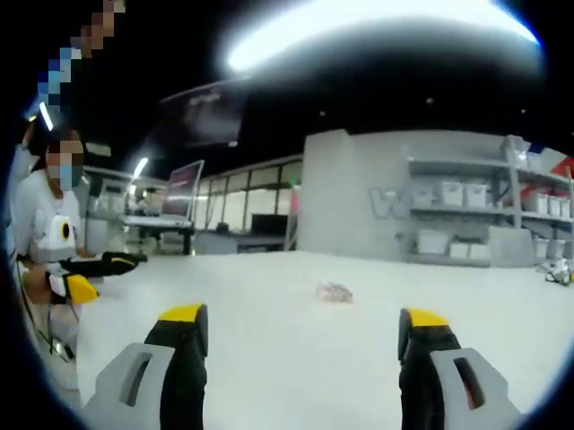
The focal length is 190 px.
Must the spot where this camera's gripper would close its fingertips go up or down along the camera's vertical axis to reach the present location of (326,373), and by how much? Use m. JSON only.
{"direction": "down", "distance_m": 0.103}

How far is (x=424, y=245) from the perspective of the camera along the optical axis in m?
1.898

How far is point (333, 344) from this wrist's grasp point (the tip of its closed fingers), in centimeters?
13.9

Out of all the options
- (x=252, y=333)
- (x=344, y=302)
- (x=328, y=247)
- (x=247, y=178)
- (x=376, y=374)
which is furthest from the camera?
(x=247, y=178)

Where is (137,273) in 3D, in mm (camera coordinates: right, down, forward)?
(-410, 133, 346)

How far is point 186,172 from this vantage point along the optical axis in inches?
28.16

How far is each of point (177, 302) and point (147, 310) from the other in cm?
6.7

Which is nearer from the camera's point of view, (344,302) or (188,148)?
(344,302)

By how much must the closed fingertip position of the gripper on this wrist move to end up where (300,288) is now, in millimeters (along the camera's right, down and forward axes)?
(-2, 114, 331)

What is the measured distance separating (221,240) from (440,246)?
272.5cm

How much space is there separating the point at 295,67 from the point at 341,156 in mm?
1482

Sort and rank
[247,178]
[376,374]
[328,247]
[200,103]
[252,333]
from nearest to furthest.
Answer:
[376,374] → [252,333] → [200,103] → [328,247] → [247,178]

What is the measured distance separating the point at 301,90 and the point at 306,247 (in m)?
2.353

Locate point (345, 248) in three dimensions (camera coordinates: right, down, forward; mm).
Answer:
(669, 369, 2548)

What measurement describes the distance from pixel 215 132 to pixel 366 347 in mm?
793

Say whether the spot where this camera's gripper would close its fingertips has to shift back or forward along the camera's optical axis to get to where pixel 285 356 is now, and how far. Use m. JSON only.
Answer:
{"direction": "forward", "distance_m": 0.051}

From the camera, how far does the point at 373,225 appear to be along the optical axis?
2369mm

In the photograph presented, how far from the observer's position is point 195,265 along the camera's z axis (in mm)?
566

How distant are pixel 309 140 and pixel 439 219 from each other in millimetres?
2372

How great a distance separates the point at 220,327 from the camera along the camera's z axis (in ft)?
0.738

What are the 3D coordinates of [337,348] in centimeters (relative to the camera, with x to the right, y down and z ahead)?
(5.1, 16.1, 19.8)

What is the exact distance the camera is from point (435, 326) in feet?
0.206

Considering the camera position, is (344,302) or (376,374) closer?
(376,374)

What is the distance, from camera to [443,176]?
69.64 inches

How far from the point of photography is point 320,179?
2854 mm

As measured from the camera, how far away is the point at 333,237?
2.652 meters

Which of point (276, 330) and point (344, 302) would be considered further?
point (344, 302)
